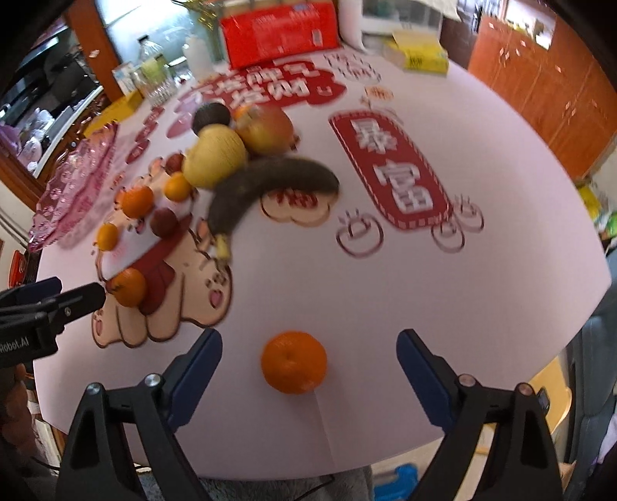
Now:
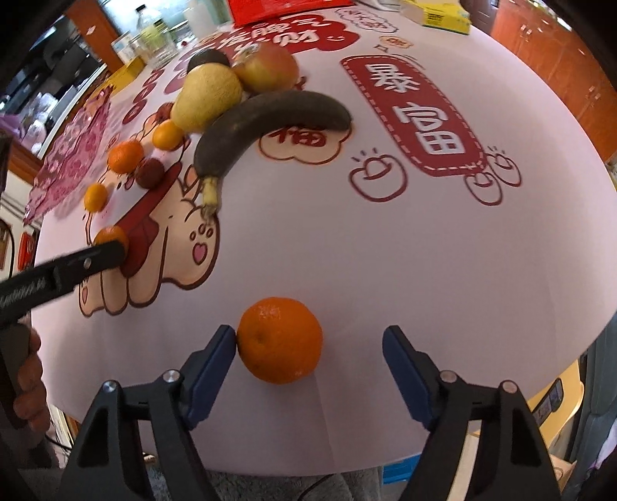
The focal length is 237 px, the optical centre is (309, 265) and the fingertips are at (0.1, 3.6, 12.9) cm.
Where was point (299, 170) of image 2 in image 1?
[295, 230]
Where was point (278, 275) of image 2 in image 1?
[283, 317]
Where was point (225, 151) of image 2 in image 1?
[233, 211]
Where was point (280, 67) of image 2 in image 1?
[279, 131]
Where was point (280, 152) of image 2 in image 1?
[279, 212]
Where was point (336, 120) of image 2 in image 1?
[326, 186]
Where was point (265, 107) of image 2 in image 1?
[268, 173]
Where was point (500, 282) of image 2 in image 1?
[460, 314]
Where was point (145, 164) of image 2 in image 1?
[160, 214]
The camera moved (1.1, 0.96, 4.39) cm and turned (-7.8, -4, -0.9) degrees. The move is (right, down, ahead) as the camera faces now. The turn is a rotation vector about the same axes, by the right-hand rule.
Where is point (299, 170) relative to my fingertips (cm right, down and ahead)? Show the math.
Match in image 1: (295, 230)
Lens distortion: too large to triangulate
Depth by eye ≈ 16.7 cm
Right of the camera ≈ -0.7 cm
Down from the camera ≈ -7.1 cm
From the fingertips = (right, down, depth) - fingertips = (-0.7, -7.1, 16.7) - (0.1, 3.6, 12.9) = (-0.8, -10.7, 3.8) cm
Between the fingers? no
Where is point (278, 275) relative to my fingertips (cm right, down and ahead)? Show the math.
Match in image 1: (283, 317)
Lens distortion: small
Corrected for the turn = (283, 317) rotated by (7.8, 4, 0.9) degrees = (299, 283)
Disparity in x = 299 - 278 = 21 px
Pixels from centre = 299 - 309 = -10 px
Depth = (focal length * move right - pixels from centre * move ahead) / disparity = (237 * 1.1 - (-10) * 4.39) / 21 = (260.7 - (-43.9)) / 21 = 304.6 / 21 = 14.5 cm
Right of the camera = (x - centre x) * depth / focal length = (278 - 309) * 14.5 / 237 = -1.9 cm
Down from the camera = (y - centre y) * depth / focal length = (275 - 265) * 14.5 / 237 = 0.6 cm
From the fingertips = (right, down, depth) - fingertips = (-1.9, 0.6, 14.5) - (0.1, 3.6, 12.9) = (-2.0, -3.0, 1.6) cm
Between the fingers? no
